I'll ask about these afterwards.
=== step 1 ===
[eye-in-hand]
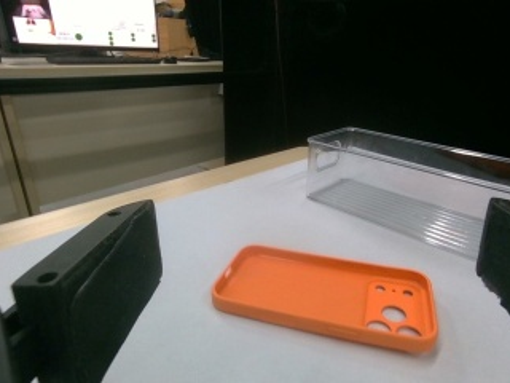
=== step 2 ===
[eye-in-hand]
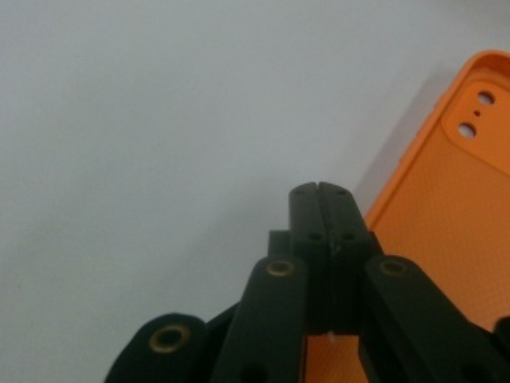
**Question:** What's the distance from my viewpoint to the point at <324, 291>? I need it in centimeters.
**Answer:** 6.0 cm

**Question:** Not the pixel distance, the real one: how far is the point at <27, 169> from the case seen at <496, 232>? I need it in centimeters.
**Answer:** 17.1 cm

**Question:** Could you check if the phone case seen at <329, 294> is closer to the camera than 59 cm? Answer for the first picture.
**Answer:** yes

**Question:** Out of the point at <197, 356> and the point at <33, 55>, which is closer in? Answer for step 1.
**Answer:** the point at <197, 356>

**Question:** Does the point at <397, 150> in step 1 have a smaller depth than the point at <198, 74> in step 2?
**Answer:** no

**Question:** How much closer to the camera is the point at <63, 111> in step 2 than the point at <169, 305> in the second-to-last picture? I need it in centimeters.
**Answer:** 10.7 cm

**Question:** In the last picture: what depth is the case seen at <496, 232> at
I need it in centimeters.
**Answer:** 11.8 cm

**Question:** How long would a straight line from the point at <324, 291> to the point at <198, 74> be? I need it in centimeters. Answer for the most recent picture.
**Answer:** 11.7 cm

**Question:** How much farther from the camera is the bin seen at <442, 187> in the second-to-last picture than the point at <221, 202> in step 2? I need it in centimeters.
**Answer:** 17.3 cm

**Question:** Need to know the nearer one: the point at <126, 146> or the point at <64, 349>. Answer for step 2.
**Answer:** the point at <64, 349>

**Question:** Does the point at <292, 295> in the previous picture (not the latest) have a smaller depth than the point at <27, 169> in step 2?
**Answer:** no

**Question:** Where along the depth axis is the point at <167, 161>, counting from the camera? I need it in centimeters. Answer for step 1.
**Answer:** 170.0 cm

